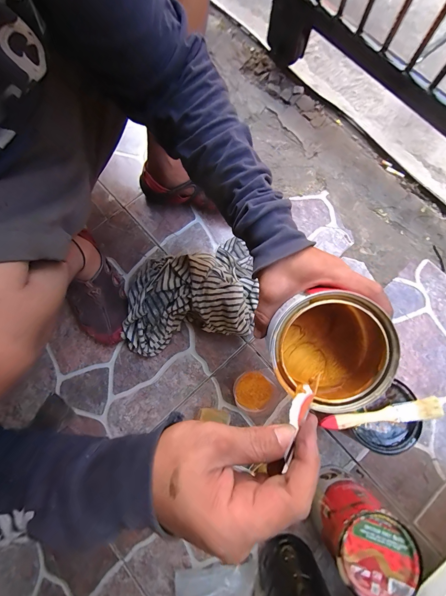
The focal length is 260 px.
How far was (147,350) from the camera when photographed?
0.477 metres

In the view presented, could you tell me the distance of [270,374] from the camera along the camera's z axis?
489 mm

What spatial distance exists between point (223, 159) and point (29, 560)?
0.705 metres

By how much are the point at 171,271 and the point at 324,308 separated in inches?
10.88

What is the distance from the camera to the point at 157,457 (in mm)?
158

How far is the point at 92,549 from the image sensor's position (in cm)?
44.0

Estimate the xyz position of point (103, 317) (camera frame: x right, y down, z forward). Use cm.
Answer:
(-22.9, 3.7, 49.2)

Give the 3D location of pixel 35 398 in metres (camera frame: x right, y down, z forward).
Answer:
(-0.359, 0.193, 0.490)

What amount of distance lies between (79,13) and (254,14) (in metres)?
1.044

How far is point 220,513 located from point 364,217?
0.622 metres

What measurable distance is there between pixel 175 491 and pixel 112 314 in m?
0.401

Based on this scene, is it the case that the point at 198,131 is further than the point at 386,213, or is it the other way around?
the point at 386,213

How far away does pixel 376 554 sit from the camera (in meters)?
0.319

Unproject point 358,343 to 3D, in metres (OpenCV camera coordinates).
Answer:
(0.147, 0.050, 0.283)

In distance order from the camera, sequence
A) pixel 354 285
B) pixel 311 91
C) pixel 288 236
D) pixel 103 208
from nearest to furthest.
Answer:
pixel 354 285 < pixel 288 236 < pixel 103 208 < pixel 311 91

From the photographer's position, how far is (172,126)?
279mm

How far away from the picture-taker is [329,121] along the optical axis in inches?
26.62

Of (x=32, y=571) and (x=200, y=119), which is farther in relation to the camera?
(x=32, y=571)

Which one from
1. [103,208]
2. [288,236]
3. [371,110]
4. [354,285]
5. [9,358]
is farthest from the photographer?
[371,110]

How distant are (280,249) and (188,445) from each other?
0.624ft

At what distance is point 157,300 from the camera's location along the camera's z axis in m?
0.456

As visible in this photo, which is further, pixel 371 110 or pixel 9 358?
pixel 371 110

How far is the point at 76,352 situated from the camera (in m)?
0.511
